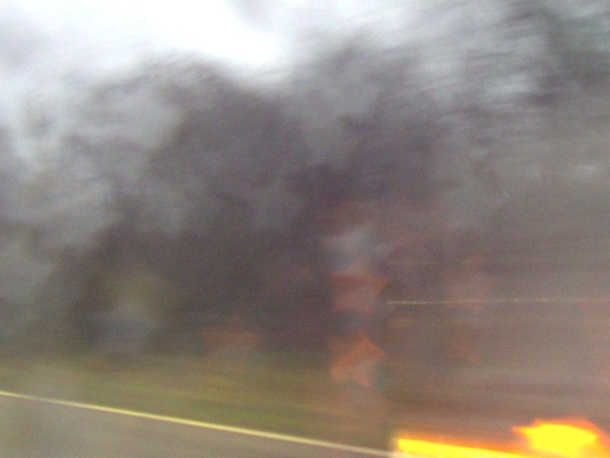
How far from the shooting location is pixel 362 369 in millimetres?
12742

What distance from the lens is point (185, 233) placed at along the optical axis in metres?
22.3

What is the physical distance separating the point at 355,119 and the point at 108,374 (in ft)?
20.9

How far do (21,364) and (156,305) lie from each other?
3.04 meters

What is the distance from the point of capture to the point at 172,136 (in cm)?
1915

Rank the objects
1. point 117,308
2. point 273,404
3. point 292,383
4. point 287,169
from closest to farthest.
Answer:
1. point 273,404
2. point 292,383
3. point 287,169
4. point 117,308

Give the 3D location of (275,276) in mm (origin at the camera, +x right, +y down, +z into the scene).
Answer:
(-606, 1016, 18507)

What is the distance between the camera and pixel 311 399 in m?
12.1

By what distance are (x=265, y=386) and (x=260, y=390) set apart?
0.65 ft

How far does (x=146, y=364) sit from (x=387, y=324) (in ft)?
16.9

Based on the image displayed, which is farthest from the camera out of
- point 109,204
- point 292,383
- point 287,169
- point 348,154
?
point 109,204

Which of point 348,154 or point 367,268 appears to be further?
point 367,268

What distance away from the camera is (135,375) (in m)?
15.2

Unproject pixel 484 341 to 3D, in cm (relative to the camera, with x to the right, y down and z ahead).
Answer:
(254, 155, 1175)

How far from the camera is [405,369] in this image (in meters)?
12.2

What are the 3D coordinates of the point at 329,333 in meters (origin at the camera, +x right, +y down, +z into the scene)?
(0.43, 1.75, 14.50)

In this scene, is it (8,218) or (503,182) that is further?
(8,218)

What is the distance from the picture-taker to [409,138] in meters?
14.4

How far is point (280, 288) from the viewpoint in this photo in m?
17.5

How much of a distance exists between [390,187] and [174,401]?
602cm

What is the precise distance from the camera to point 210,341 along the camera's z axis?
53.7 feet

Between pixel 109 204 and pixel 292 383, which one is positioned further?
pixel 109 204

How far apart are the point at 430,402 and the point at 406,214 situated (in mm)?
4479
